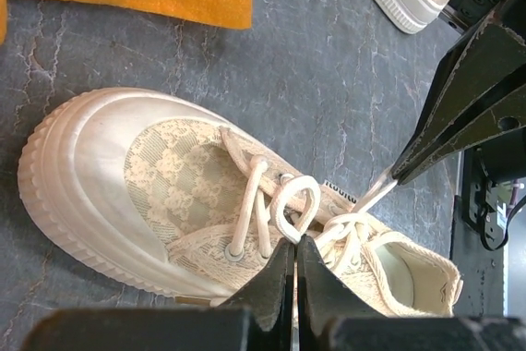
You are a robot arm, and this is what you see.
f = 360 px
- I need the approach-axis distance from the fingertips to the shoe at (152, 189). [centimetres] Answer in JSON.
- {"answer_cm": 2.4}
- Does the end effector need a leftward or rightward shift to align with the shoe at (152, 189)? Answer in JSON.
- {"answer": "left"}
